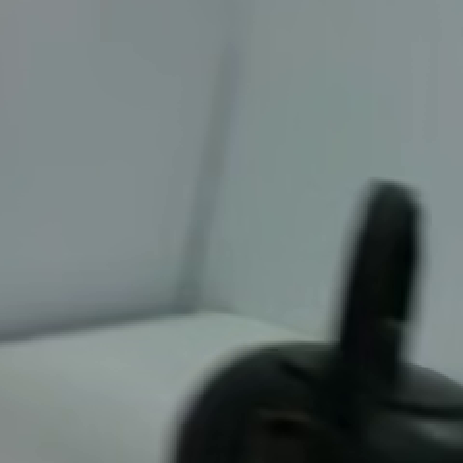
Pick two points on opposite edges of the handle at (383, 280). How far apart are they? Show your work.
Real size ≈ 8.4 cm
Edges: (353, 427), (403, 186)
Apparent size = √((403 - 353)² + (427 - 186)²) = 246 px
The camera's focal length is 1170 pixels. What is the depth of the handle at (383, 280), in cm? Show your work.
Distance from the camera = focal length × real size / apparent size = 1170 × 8.4 / 246 = 40.0 cm
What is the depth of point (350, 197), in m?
0.861
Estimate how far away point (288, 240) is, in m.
0.889
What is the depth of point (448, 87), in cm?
81.5
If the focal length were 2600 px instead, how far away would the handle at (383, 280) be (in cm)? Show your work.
Distance from the camera = focal length × real size / apparent size = 2600 × 8.4 / 246 = 88.8 cm
